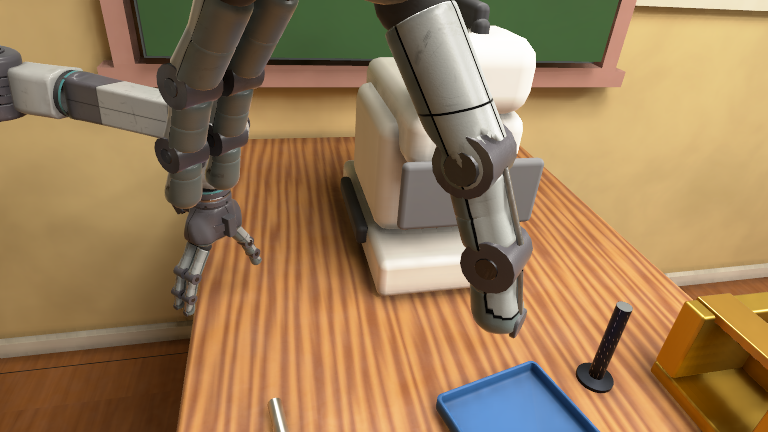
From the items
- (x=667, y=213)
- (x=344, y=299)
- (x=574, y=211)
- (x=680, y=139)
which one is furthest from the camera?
(x=667, y=213)

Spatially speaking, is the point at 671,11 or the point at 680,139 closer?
the point at 671,11

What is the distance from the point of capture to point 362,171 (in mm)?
1021

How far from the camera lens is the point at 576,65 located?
60.91 inches

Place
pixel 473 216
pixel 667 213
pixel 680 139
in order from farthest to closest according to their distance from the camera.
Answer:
pixel 667 213
pixel 680 139
pixel 473 216

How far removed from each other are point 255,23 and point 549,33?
139.7 cm

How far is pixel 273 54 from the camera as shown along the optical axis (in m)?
1.263

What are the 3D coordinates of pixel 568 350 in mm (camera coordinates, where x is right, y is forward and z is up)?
(309, 819, -225)

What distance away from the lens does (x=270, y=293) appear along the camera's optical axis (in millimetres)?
891

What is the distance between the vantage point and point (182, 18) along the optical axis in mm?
1175

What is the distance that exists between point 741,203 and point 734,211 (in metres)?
0.042

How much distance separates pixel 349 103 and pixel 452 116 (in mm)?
1394

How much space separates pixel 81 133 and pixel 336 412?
1.149 m

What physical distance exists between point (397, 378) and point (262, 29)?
0.649m

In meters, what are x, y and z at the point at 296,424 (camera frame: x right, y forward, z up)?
(-0.119, 0.667, -0.284)

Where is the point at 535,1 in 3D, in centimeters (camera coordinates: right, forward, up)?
(41.5, 134.0, 58.7)

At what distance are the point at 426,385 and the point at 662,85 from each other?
59.09 inches

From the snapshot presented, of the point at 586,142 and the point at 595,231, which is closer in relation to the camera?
the point at 595,231

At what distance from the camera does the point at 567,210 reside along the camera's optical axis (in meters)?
1.232

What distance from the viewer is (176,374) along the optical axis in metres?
1.649

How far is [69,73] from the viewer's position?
72.9 centimetres

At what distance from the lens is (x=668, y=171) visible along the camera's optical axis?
75.48 inches

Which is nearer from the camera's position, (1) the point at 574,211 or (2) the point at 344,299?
(2) the point at 344,299
